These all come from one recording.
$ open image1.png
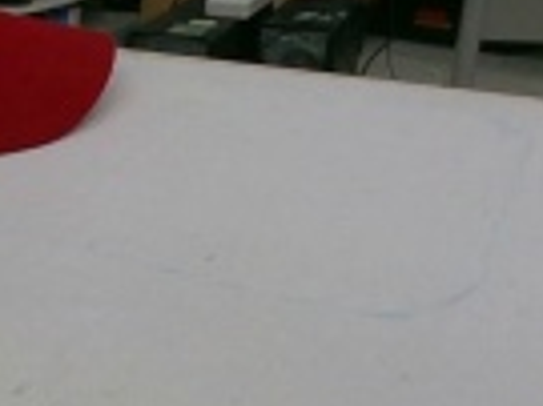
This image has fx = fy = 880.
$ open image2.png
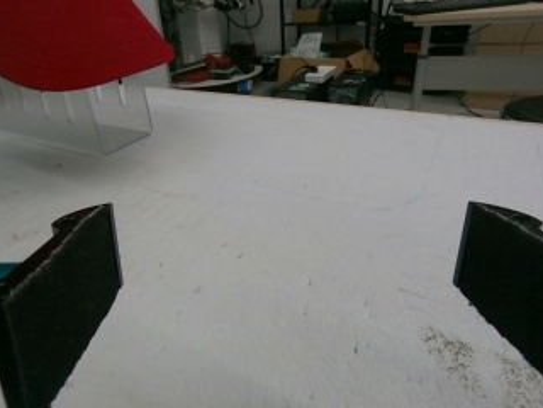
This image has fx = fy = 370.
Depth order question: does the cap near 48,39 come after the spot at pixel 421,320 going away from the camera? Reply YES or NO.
YES

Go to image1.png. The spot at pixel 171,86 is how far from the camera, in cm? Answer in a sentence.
The depth is 42.6 cm.

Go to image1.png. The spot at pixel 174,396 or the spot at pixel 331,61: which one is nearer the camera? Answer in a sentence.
The spot at pixel 174,396 is nearer the lens.

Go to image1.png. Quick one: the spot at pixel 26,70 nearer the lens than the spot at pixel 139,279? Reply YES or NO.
NO

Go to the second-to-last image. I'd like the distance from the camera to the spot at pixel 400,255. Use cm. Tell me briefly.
28.2 cm.

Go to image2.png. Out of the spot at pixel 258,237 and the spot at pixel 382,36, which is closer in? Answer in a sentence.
The spot at pixel 258,237 is the nearer one.

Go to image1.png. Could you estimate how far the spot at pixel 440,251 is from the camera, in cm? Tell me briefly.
About 28.5 cm.

